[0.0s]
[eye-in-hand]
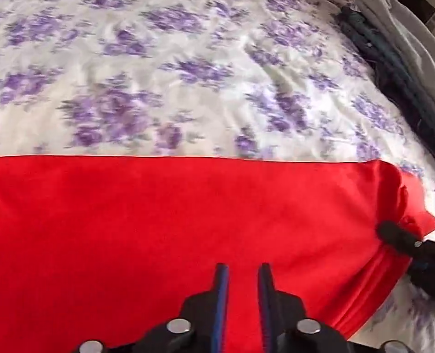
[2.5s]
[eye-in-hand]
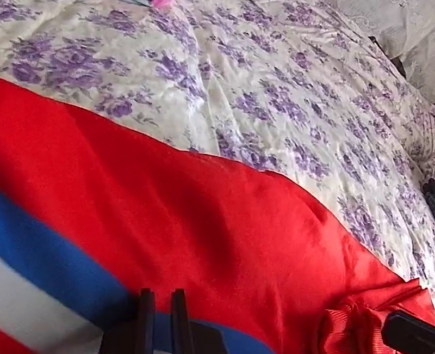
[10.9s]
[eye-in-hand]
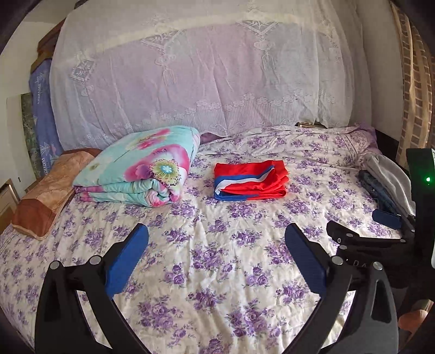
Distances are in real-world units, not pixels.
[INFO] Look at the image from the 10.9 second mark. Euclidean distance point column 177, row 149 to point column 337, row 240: 514 millimeters
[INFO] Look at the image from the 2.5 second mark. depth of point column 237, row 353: 132 millimeters
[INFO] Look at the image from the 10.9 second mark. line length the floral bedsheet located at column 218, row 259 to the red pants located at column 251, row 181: 268 millimeters
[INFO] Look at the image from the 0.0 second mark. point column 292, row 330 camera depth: 71 millimeters
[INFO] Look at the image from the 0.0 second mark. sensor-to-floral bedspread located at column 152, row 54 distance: 244 millimeters
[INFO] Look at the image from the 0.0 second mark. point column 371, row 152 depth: 284 millimeters
